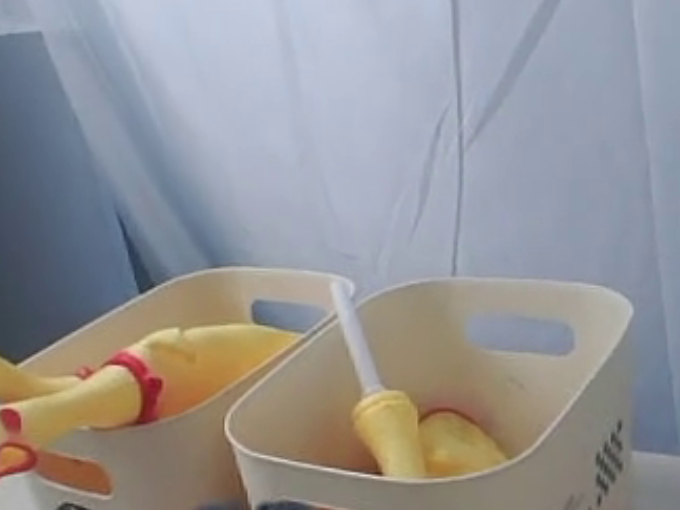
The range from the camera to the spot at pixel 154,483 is 23.0in.
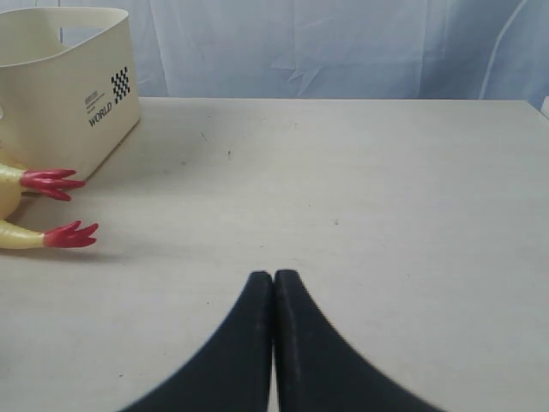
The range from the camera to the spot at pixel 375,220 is 16.2in.
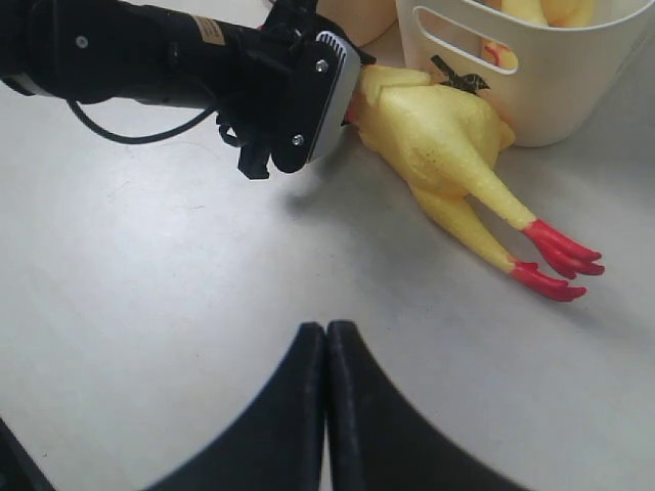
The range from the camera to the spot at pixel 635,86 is 16.3in.
